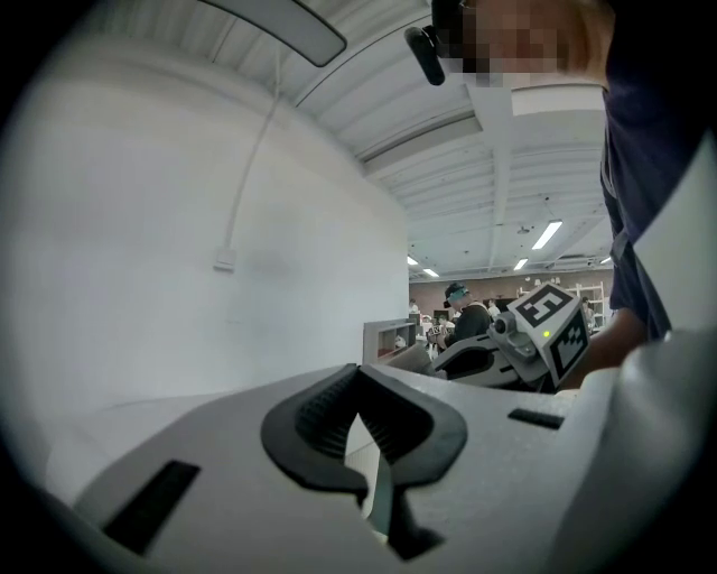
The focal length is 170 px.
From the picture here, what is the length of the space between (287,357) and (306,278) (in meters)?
0.449

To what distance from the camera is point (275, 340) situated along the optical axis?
77.2cm

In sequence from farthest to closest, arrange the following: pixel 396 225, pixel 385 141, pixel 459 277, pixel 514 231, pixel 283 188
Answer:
pixel 459 277 > pixel 514 231 > pixel 396 225 > pixel 385 141 > pixel 283 188

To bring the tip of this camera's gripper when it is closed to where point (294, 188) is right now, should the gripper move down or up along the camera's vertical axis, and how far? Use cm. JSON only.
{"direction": "up", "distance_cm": 63.1}

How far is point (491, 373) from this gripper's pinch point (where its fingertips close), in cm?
14.1

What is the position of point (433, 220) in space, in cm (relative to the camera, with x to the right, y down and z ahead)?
(127.0, -111.7, 272.6)

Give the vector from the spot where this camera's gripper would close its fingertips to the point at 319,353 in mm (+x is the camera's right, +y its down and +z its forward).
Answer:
(-257, 376, 876)

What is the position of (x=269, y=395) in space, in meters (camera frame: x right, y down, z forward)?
(-0.042, 0.052, 0.065)

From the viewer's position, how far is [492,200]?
198.7cm

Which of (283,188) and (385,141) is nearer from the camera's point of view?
(283,188)

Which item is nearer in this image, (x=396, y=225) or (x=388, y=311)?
(x=388, y=311)

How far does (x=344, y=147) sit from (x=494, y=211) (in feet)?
7.853

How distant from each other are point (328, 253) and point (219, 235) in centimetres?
65.9

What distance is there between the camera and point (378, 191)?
5.853ft

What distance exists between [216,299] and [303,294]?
0.447m

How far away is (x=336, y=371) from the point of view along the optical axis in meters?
0.095

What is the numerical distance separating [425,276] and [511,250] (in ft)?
8.341

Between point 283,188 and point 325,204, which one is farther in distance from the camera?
point 325,204

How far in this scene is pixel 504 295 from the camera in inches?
176.85

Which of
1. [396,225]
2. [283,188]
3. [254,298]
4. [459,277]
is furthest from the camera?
[459,277]

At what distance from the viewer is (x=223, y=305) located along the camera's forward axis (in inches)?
23.58

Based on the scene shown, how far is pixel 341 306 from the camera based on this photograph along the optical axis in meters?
1.179

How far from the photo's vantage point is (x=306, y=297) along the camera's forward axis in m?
0.951

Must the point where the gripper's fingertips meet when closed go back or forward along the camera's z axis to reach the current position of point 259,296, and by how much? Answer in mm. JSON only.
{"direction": "forward", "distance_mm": 621}

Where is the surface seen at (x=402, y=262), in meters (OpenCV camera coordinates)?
(0.555, -0.278, 2.165)

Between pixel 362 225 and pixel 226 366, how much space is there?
1385 mm

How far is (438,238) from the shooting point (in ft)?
10.985
